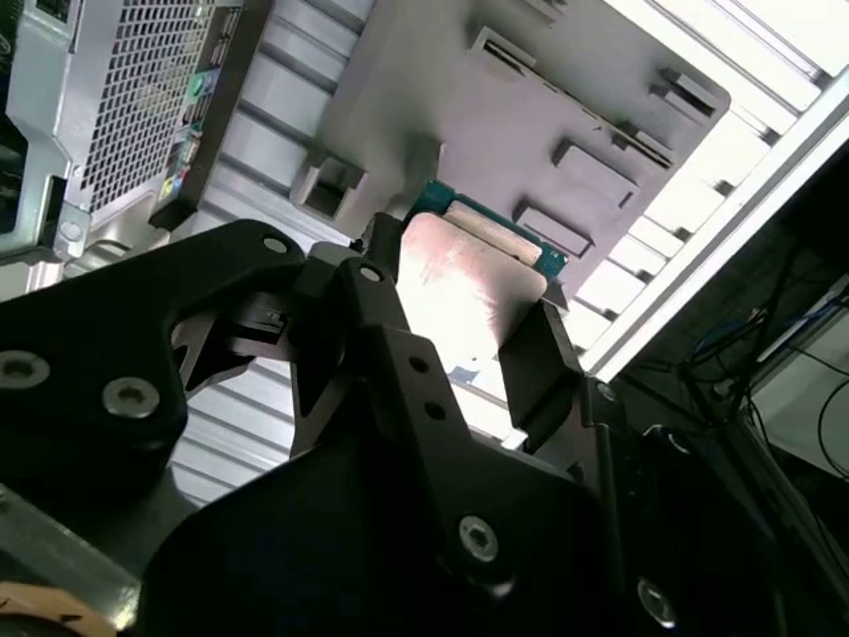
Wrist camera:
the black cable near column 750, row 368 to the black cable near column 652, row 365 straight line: 9.9 inches
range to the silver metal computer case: 8.5 inches
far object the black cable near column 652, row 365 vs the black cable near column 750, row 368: the black cable near column 652, row 365
